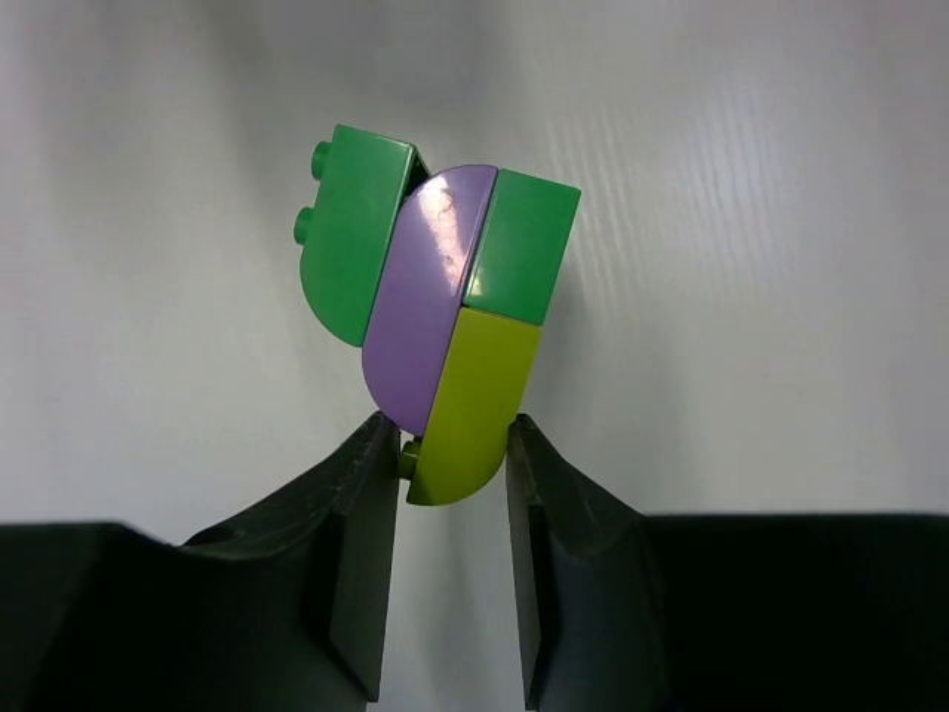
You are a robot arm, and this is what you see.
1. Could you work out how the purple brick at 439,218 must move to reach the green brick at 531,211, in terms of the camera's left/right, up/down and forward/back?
Right: 2.0 cm, then up: 0.2 cm, then back: 0.0 cm
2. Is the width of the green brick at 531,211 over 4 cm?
No
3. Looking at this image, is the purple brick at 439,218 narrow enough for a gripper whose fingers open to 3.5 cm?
Yes
